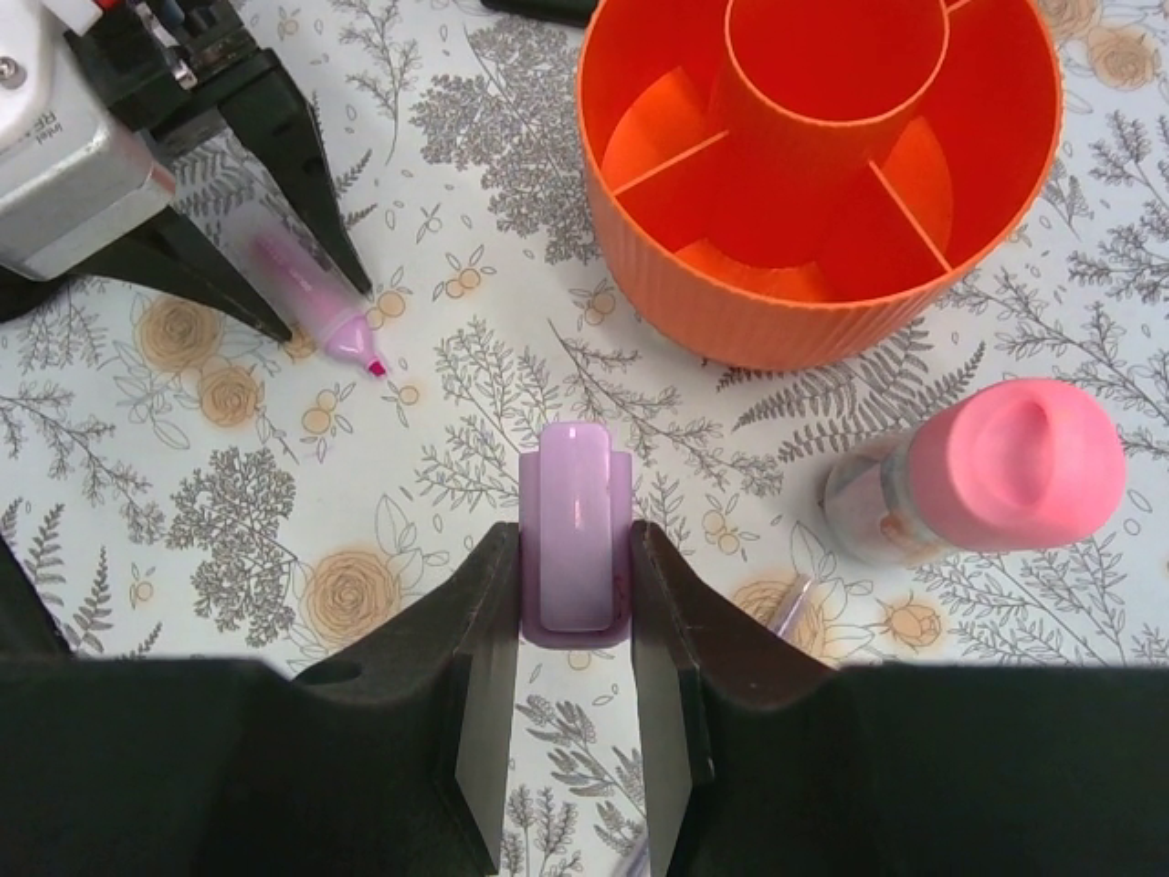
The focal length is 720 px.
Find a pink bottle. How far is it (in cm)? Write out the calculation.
Location: (1016, 470)
Opposite edges: (963, 401), (983, 551)
Size in pixels = √((983 − 963)² + (551 − 401)²) = 151 px
Actual size ≈ 3.8 cm
Distance from the camera = focal length × actual size / size in pixels = 720 × 3.8 / 151 = 18.1 cm
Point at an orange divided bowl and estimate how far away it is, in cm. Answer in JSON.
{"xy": [806, 165], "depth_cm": 21.3}
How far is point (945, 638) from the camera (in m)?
0.281
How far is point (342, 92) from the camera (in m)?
0.340
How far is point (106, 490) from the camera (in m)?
0.312
